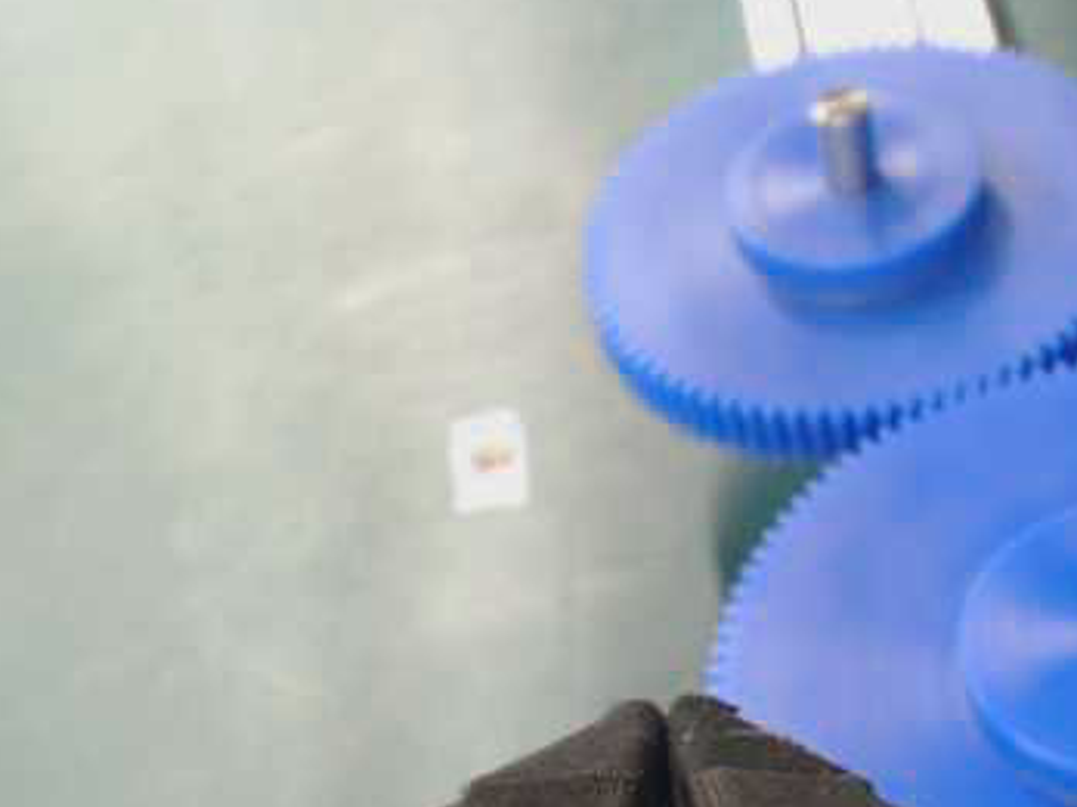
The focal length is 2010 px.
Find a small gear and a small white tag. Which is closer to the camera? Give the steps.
Small gear: pixel (852, 239), depth ≈ 39.3 cm
Small white tag: pixel (487, 440), depth ≈ 45.9 cm
Depths: 39.3 < 45.9
Closer to the camera: small gear
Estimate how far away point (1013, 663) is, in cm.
32.5
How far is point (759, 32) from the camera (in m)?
0.53
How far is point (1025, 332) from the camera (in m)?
0.38
